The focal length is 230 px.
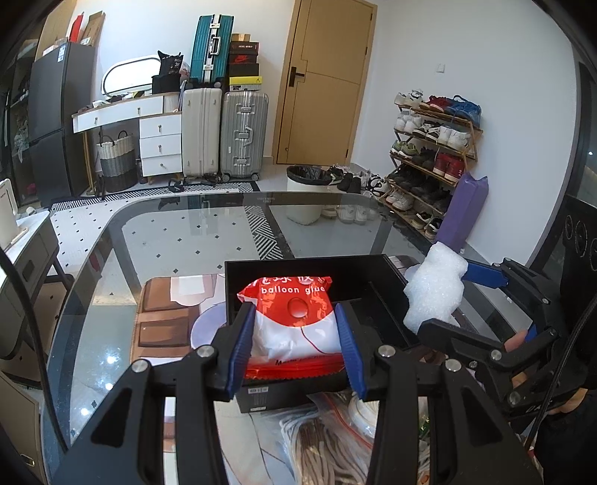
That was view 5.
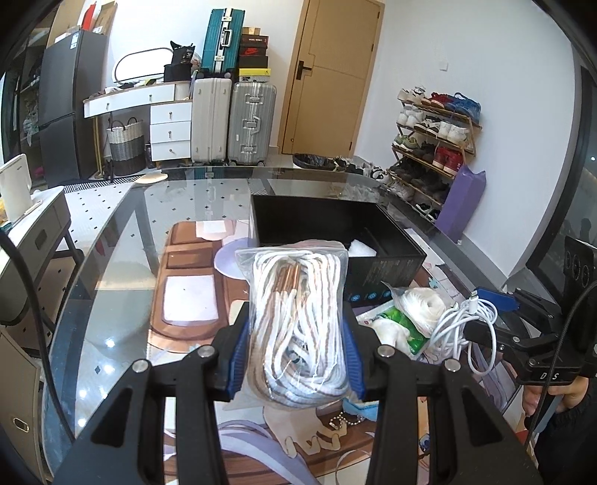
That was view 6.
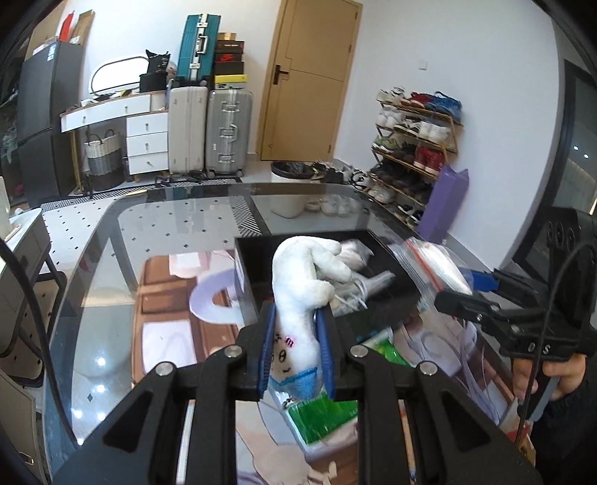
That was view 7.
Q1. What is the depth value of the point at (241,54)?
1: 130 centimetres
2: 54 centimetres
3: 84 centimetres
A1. 1

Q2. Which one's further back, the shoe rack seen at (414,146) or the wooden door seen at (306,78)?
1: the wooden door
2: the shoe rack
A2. 1

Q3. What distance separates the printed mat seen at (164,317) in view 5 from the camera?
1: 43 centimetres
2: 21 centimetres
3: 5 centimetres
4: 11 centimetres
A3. 2

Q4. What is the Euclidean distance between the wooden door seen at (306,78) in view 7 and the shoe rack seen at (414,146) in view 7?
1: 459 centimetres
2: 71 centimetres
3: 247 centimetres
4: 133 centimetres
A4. 4

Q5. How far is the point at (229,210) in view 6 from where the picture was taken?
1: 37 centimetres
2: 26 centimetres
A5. 1

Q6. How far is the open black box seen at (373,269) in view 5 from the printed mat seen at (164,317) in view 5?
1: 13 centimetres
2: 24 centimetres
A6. 2

